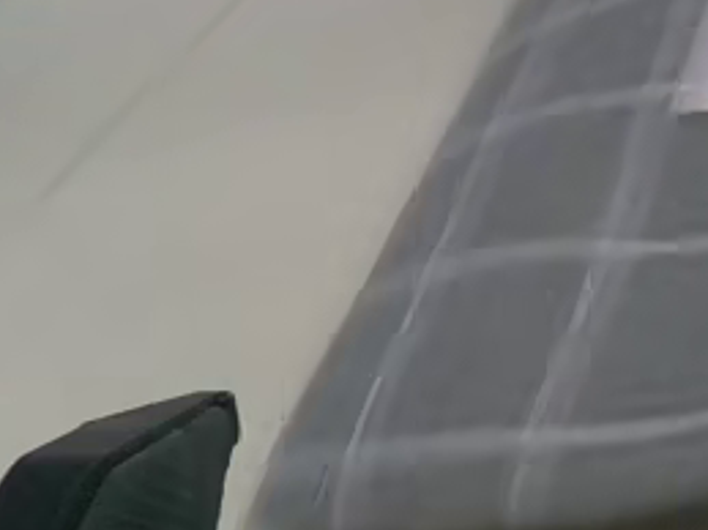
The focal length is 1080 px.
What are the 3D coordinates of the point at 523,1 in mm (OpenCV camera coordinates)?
(45, -69, 285)

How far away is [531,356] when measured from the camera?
177 millimetres

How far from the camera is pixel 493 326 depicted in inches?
7.42

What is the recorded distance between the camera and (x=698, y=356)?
157mm

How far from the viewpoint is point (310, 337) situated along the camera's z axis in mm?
211

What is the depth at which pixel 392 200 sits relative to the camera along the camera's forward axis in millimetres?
238

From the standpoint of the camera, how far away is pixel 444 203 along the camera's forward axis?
22.7 cm

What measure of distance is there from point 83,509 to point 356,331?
0.135 meters

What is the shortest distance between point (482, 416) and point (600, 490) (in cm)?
2.8

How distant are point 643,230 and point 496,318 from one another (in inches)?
1.21

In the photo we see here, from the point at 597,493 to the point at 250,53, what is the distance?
0.768 ft

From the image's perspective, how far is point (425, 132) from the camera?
0.256 m

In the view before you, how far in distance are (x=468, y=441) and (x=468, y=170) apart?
0.080 m

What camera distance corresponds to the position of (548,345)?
17.7 centimetres

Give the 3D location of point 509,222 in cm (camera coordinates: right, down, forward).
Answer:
(3.1, -0.8, 21.0)

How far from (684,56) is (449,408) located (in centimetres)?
9.9

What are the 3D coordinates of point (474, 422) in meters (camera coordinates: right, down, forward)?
(0.019, 0.025, 0.171)

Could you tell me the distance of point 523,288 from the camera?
193 mm
